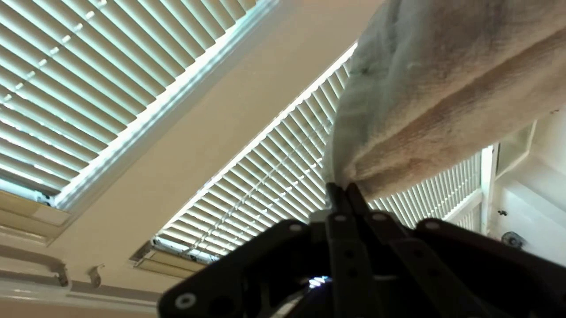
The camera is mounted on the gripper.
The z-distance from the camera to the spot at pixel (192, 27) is forty-one centimetres.
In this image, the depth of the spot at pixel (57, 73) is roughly thirty-seven centimetres.
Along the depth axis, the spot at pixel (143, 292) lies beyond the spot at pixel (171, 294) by fifty-five centimetres.
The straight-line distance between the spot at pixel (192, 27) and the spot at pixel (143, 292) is fifty centimetres.
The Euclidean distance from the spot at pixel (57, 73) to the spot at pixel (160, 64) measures eleven centimetres.
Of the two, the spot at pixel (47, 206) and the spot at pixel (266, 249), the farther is the spot at pixel (47, 206).
